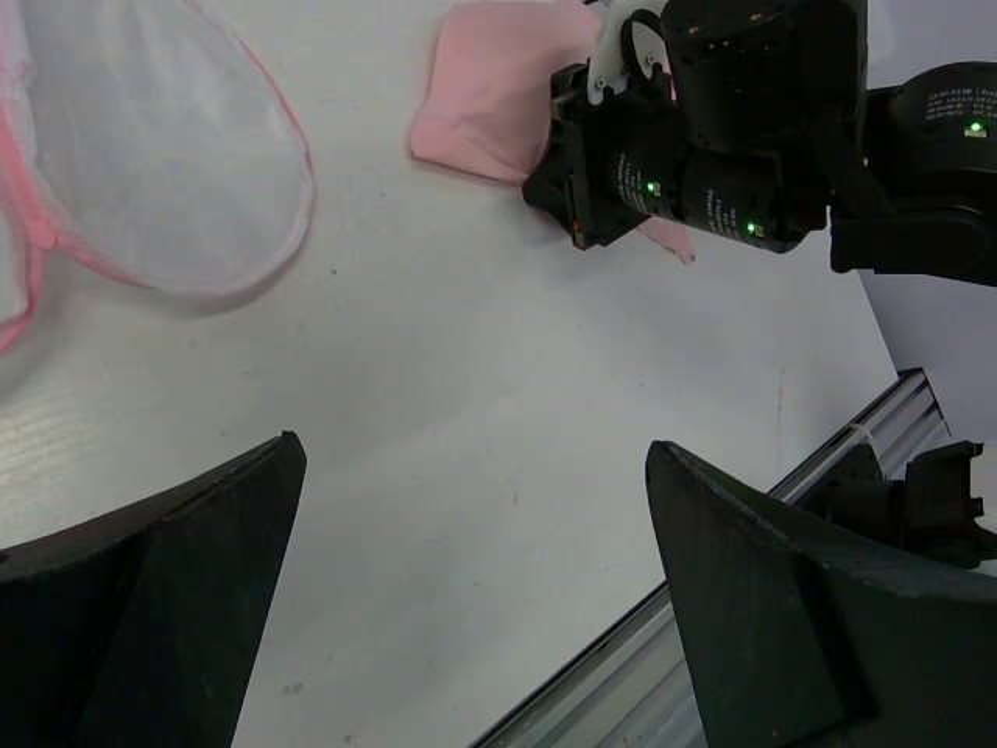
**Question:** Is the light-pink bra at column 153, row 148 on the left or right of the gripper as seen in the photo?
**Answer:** Left, I think.

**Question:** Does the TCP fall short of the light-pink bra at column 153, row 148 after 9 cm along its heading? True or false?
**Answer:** True

